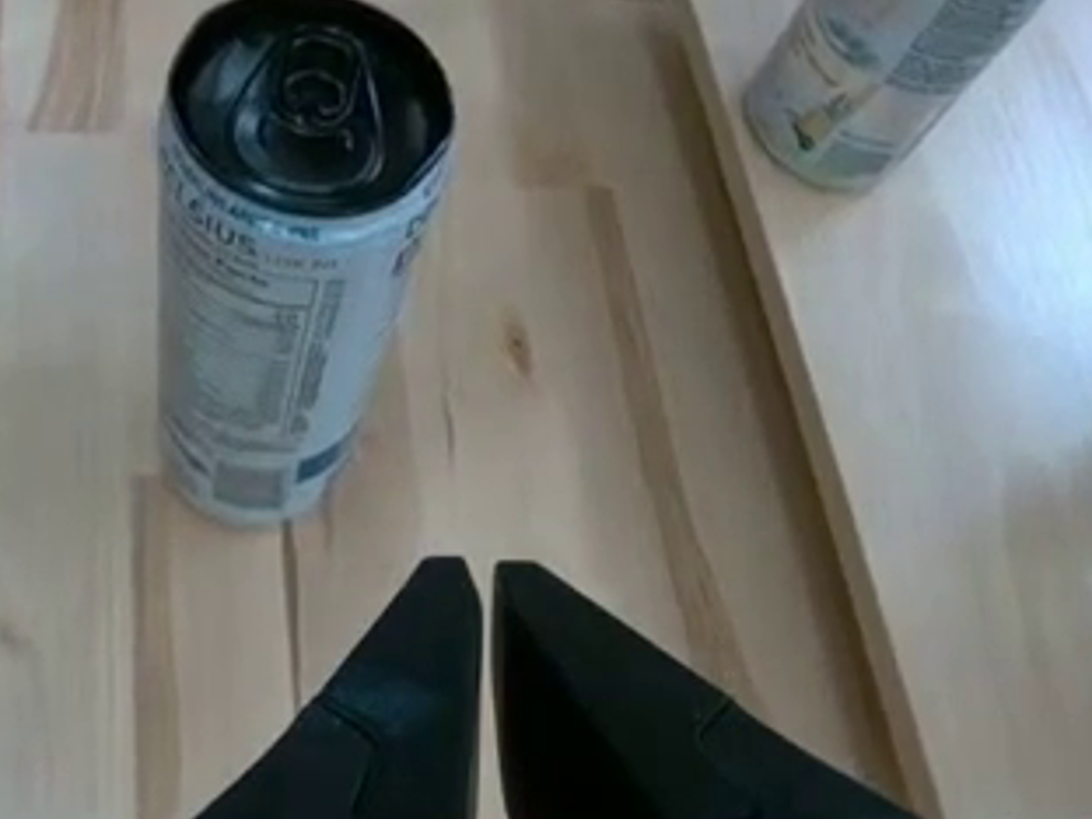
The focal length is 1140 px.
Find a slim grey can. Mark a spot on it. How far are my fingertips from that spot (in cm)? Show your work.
Where the fingertips would meet: at (512, 619), depth ≈ 10.9 cm
Slim grey can: at (295, 260), depth ≈ 21.5 cm
Ahead = object depth - fingertip depth = 21.5 - 10.9 = 10.6 cm
Right of the fingertips ≈ -3.1 cm
Down from the fingertips ≈ -5.0 cm
Distance = √(ahead² + right² + down²) = √(10.6² + (-3.1)² + (-5.0)²) = 12.1 cm
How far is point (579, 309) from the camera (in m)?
0.397
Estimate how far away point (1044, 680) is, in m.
0.314
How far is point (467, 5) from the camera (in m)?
0.453
